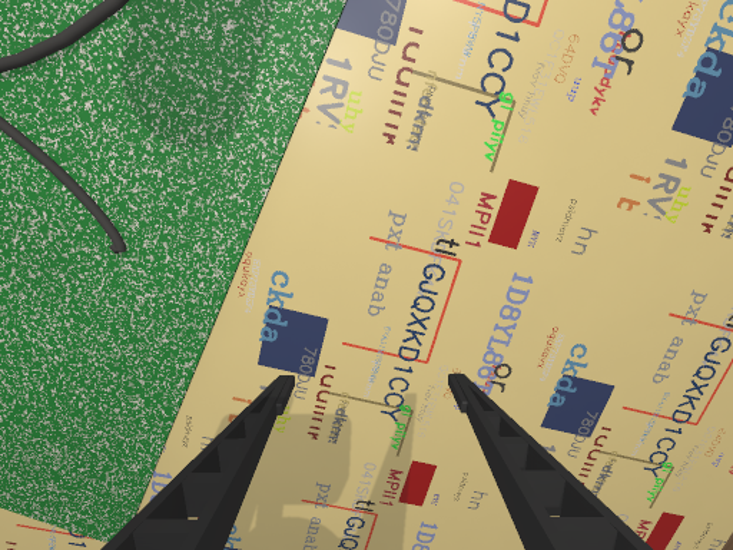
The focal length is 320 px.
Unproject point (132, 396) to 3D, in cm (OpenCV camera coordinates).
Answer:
(-13.6, 7.0, 18.3)

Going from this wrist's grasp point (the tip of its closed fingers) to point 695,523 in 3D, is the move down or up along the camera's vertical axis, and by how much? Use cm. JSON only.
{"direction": "down", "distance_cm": 12.5}

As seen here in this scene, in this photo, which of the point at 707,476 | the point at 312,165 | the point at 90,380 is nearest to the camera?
the point at 312,165

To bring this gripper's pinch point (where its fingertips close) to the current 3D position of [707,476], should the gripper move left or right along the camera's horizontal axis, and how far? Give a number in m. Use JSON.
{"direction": "right", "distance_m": 0.221}

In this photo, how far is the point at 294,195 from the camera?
0.529 feet

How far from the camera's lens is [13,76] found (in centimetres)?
14.5

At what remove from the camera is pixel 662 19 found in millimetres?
146

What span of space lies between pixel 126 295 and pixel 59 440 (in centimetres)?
10.6

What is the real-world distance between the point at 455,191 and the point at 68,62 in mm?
191

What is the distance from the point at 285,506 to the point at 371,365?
0.377 ft

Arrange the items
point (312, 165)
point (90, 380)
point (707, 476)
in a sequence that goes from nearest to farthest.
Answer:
1. point (312, 165)
2. point (90, 380)
3. point (707, 476)

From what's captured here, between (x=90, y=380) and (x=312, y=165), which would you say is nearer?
(x=312, y=165)

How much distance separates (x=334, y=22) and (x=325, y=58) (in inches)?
0.56

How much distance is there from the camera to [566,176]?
0.161 metres

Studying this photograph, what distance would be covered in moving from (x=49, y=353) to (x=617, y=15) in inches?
13.26

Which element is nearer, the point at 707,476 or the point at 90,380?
the point at 90,380

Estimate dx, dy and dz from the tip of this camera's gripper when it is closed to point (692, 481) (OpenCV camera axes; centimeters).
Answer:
(21.2, 9.2, 7.3)

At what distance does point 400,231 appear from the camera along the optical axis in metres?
0.166

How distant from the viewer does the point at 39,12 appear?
0.139m

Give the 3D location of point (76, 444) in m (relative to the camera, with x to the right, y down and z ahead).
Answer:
(-0.175, 0.102, 0.190)

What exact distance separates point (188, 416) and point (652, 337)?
27.7 cm

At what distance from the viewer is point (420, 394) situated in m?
0.189

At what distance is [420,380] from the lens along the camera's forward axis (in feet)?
0.612

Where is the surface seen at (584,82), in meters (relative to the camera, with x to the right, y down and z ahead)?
(0.105, -0.092, 0.151)

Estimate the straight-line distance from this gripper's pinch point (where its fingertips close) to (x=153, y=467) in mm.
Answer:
164

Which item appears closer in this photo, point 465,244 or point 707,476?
point 465,244

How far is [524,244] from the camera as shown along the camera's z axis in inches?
6.65
